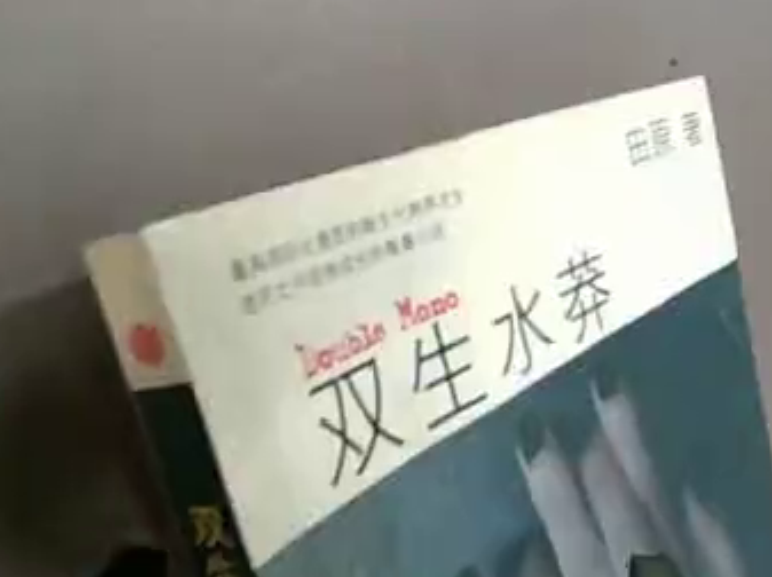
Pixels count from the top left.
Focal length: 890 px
Operator: Estimate the distance from the fingertips to the book at (440, 378). Answer in centimeters.
Robot: 3.5 cm
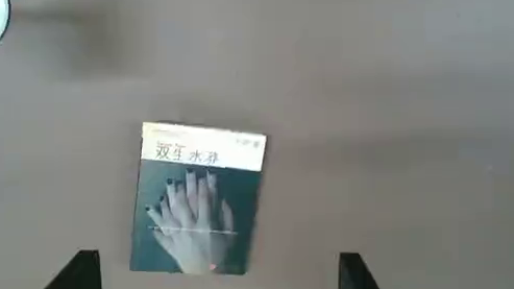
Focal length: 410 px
Operator: Estimate the distance from the fingertips to the book at (198, 173). Answer in centimeters.
Robot: 40.1 cm
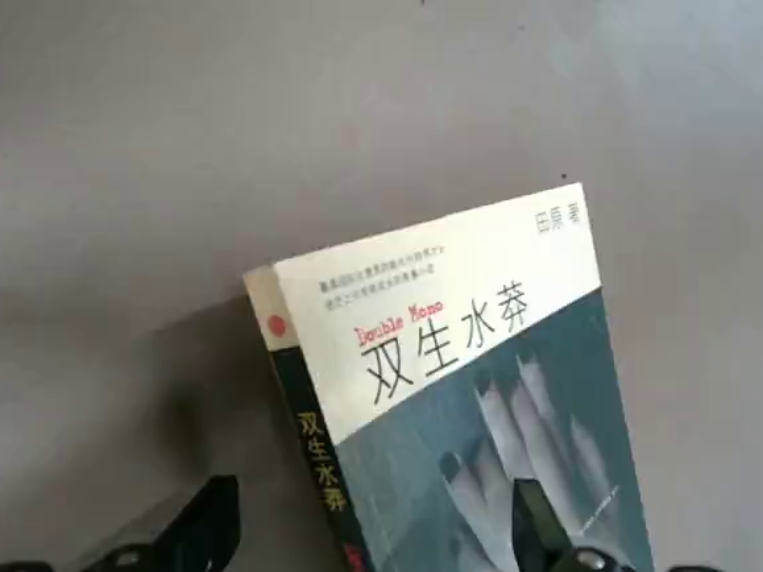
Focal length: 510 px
Operator: Estimate the distance from the fingertips to the book at (439, 348). Answer in centimeters.
Robot: 4.8 cm
